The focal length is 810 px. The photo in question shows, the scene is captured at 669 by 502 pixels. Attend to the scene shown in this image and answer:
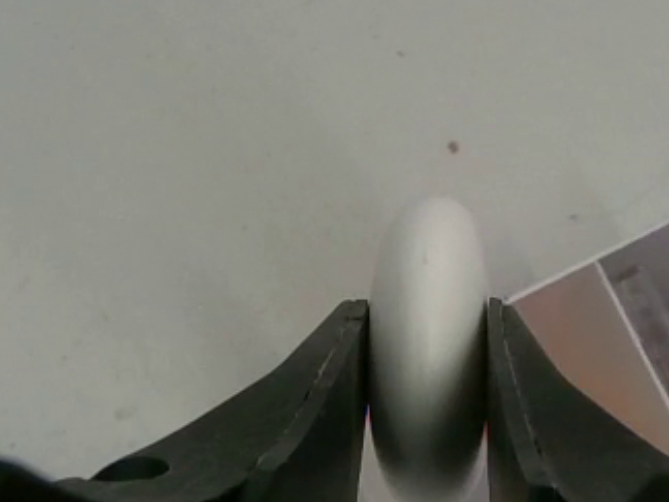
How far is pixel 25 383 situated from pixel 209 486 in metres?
0.280

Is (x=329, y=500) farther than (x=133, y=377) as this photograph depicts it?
No

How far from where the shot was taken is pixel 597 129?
433 millimetres

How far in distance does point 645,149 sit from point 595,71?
0.175ft

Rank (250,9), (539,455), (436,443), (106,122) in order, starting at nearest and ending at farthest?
1. (539,455)
2. (436,443)
3. (106,122)
4. (250,9)

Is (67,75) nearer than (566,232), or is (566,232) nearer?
(67,75)

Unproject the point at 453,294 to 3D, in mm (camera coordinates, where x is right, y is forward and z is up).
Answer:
(19, 130, -7)

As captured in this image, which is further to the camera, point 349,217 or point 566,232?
point 566,232

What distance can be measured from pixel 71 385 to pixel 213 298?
2.52 inches

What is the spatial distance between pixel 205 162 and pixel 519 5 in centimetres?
20.2

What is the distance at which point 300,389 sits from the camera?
0.104 meters

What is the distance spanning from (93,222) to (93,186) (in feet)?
0.051

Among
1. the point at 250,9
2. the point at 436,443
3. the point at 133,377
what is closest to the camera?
the point at 436,443

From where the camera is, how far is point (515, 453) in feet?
0.268

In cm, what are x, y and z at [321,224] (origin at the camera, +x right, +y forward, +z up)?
(-0.5, 37.8, 1.2)

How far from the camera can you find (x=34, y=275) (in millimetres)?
343

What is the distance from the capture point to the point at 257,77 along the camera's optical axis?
392 millimetres

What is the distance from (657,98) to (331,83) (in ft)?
0.643

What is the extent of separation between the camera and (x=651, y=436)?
273mm

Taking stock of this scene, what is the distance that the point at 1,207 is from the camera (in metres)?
0.348

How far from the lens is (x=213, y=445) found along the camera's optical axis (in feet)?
0.284

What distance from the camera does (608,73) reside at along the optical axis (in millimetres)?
446

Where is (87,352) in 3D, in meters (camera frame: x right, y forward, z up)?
(-0.096, 0.339, -0.040)
